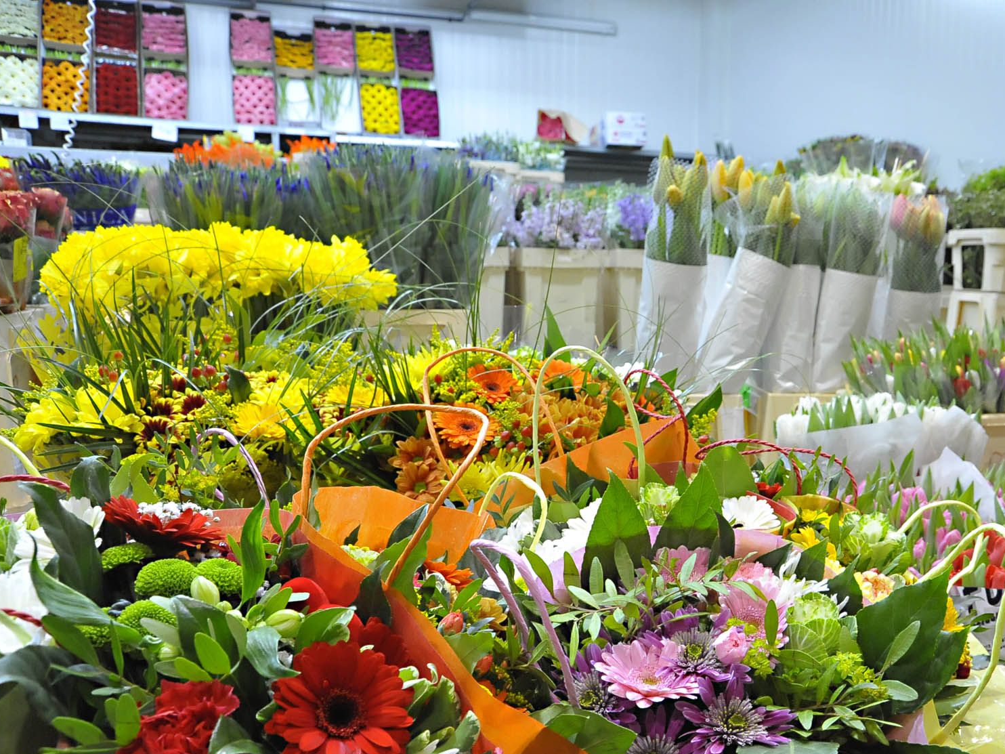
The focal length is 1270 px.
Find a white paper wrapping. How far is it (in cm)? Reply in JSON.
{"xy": [892, 439], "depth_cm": 191.4}
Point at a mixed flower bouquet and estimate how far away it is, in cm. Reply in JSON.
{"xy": [762, 680], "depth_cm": 91.5}
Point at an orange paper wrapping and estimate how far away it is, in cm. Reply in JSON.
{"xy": [520, 736], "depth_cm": 83.1}
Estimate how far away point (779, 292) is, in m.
2.729
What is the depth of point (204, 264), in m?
1.502
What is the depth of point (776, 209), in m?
2.637
